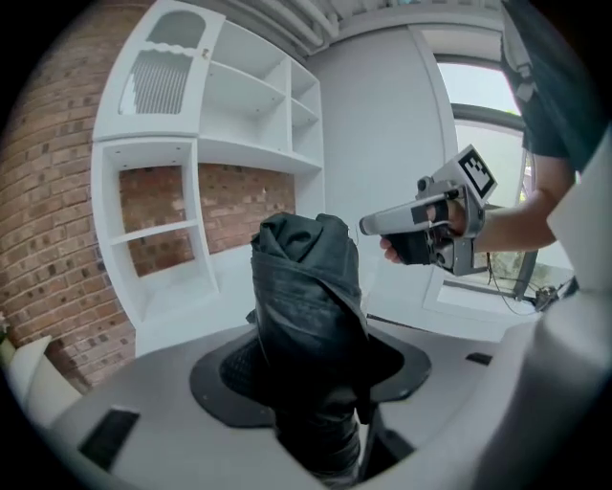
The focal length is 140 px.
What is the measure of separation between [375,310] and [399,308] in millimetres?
209

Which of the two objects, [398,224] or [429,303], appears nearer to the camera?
[398,224]

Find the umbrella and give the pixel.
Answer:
(308, 297)

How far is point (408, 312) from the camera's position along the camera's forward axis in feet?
3.23

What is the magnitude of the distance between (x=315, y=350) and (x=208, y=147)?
608mm

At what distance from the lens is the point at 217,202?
0.65 metres

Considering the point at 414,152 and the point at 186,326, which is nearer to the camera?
the point at 186,326

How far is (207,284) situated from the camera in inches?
19.33

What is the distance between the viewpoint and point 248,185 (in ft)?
2.53

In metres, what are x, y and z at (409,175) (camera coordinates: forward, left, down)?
(0.790, -0.679, -0.482)

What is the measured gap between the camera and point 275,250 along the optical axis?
8.6 centimetres

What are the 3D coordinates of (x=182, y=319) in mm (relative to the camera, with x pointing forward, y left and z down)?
(308, 359, 204)

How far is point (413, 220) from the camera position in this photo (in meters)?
0.14

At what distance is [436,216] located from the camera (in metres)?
0.13

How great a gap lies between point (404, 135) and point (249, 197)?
1103 mm

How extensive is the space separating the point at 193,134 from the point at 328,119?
1126 mm

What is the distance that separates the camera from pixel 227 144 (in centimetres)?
38.1

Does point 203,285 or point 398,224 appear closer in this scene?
point 398,224
